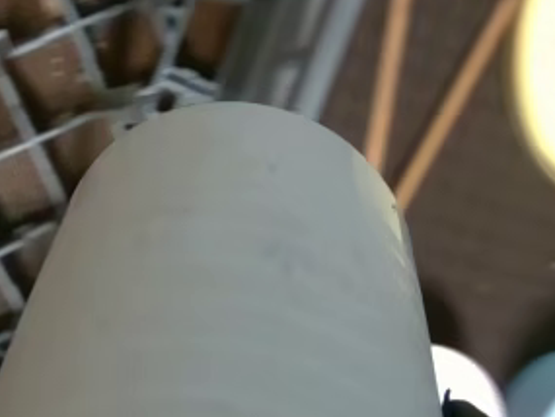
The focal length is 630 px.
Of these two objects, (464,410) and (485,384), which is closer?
(464,410)

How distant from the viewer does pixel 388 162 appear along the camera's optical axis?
35.2cm

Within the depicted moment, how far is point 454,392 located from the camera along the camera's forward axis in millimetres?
339

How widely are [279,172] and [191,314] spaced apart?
0.099 ft

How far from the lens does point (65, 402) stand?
0.067 meters

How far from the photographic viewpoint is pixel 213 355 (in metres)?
0.070

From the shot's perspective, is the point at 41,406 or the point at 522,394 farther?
the point at 522,394

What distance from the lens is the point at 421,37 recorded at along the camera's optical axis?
1.146 feet

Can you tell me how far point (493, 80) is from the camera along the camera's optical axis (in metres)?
0.370

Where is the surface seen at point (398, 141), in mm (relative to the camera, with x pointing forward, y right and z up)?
(352, 63, 36)

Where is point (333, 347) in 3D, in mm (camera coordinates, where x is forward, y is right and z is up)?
(77, 6, -17)

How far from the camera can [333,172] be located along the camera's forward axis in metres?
0.103

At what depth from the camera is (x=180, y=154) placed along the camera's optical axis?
97 millimetres

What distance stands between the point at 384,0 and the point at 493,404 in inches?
8.55

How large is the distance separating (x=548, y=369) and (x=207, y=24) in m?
0.284

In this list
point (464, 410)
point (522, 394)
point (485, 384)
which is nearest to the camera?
point (464, 410)

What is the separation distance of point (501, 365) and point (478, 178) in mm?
118

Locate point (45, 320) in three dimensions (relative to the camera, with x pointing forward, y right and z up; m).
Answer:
(0.080, -0.031, -0.015)

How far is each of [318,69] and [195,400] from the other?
0.174 m

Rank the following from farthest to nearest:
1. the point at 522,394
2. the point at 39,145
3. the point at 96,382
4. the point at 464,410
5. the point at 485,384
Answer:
the point at 522,394 > the point at 485,384 > the point at 39,145 > the point at 464,410 > the point at 96,382

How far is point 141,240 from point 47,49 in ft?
0.720

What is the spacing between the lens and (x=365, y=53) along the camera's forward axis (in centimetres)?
33.6

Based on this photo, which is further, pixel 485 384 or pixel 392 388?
pixel 485 384
